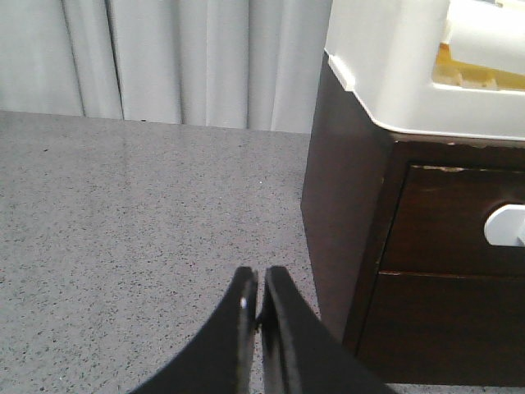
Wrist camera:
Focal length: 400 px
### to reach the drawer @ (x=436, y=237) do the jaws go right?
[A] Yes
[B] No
[A]

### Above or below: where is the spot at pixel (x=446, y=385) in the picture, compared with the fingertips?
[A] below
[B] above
[A]

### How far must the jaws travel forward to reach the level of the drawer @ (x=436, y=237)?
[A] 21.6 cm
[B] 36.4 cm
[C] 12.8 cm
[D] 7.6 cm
[C]

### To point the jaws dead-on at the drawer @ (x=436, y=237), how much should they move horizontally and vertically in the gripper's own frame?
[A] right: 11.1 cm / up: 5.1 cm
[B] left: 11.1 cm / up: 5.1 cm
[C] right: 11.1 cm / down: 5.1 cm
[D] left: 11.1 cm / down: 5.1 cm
[C]

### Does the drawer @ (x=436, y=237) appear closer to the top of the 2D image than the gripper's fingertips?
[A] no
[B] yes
[B]

